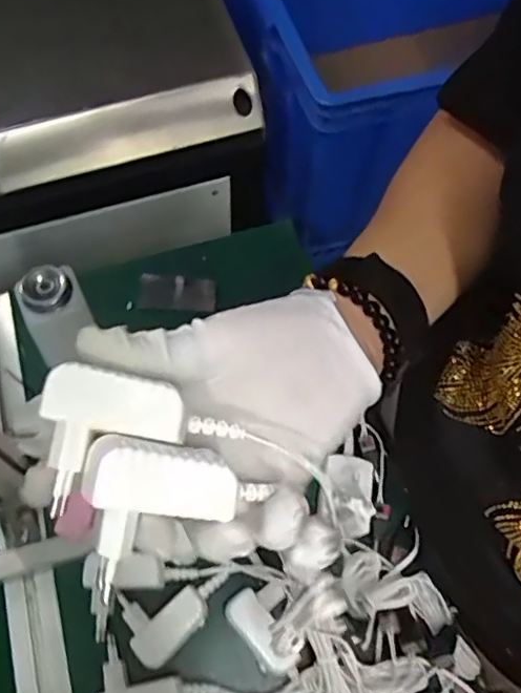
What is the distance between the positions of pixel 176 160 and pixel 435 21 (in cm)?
69.7

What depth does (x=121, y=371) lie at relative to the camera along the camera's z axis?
0.24 metres

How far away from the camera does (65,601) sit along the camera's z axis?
0.44 meters

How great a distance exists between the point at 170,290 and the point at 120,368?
1.173 feet

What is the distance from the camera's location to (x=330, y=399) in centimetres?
27.9

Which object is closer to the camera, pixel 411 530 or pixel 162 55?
pixel 411 530

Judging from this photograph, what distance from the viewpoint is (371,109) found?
0.60m

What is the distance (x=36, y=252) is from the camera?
2.181ft

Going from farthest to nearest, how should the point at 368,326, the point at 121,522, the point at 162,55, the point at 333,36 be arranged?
1. the point at 162,55
2. the point at 333,36
3. the point at 368,326
4. the point at 121,522

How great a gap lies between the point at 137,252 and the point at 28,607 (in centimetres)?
41.2

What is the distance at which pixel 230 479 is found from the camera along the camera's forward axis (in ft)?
0.78

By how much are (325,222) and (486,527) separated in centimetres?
44.6

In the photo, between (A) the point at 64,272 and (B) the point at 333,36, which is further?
(B) the point at 333,36

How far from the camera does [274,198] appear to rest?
30.57 inches

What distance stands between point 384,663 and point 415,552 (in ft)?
0.28

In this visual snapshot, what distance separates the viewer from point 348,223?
794 millimetres

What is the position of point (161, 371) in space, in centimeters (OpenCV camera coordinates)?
(-4.3, 1.0, 25.5)

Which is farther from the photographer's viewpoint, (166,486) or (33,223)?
(33,223)

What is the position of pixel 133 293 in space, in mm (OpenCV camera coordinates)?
(-127, -53, 592)

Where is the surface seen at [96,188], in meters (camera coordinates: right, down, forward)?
(-0.176, -0.169, 0.632)

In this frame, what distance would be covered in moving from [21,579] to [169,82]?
1580 millimetres

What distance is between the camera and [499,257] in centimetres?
33.0

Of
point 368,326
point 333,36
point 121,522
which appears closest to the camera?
point 121,522
